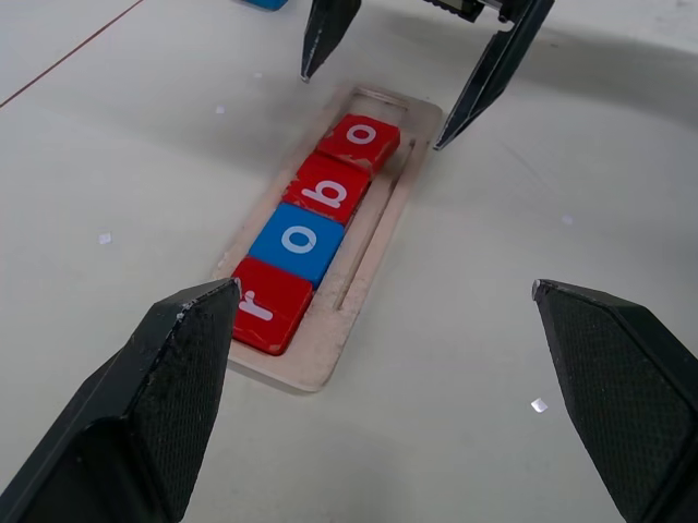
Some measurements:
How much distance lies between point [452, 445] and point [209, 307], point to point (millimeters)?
roughly 97 millimeters
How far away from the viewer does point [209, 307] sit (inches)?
roughly 3.2 inches
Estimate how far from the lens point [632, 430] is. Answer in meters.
roughly 0.067 meters
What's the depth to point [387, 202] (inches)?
roughly 7.6 inches
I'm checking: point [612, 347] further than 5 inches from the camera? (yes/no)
no
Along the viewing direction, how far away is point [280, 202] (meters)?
roughly 0.183 meters
